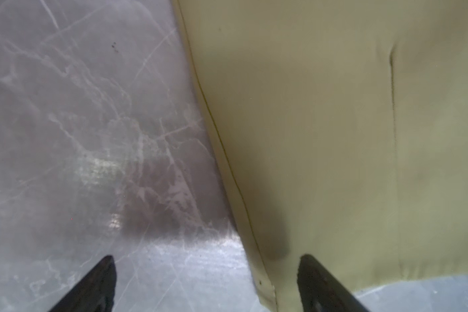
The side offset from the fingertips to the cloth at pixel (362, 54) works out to 73 mm to the right.
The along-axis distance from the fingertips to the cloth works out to 51 mm.
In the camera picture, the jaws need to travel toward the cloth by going up.
